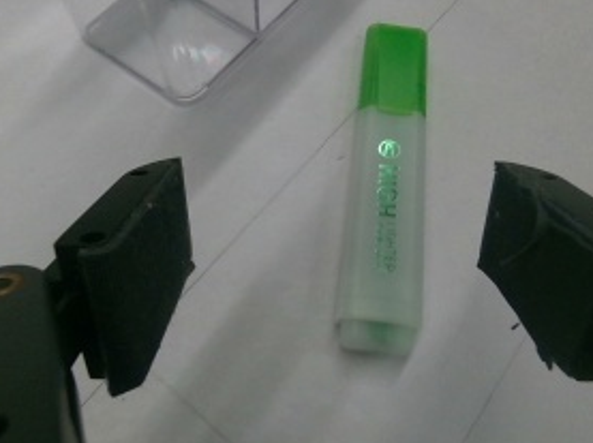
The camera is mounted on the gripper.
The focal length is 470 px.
Would cropping away the right half of this picture keep the green cap at (392,82) in view?
No.
Splitting the image down the middle and listing items per half, on which half's list, right or left, does the green cap at (392,82) not appear?
Left.
